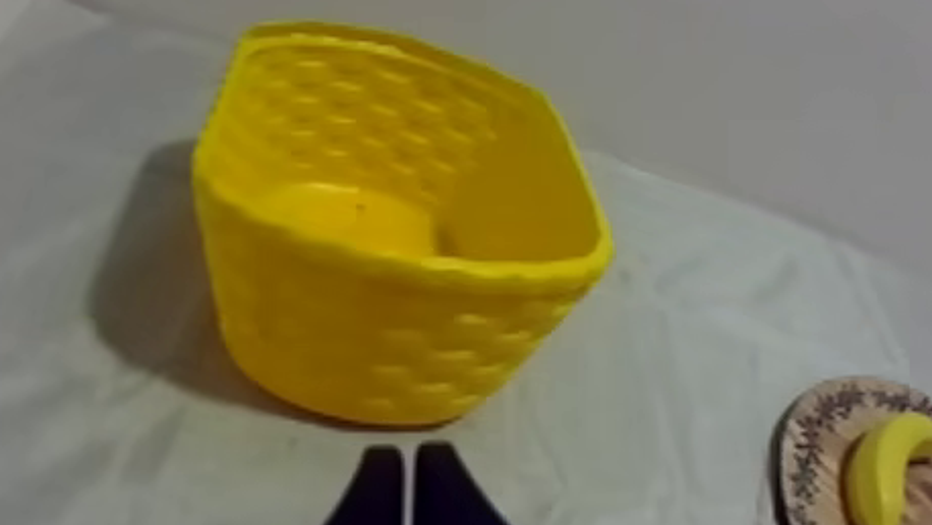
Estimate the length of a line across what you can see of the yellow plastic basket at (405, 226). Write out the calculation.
True size: about 17.1 cm
Edges: (195, 164), (574, 302)
Apparent size = sqrt((574 - 195)^2 + (302 - 164)^2) = 403 px
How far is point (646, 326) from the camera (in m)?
0.51
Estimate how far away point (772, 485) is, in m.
0.42
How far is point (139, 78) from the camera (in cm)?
59.3
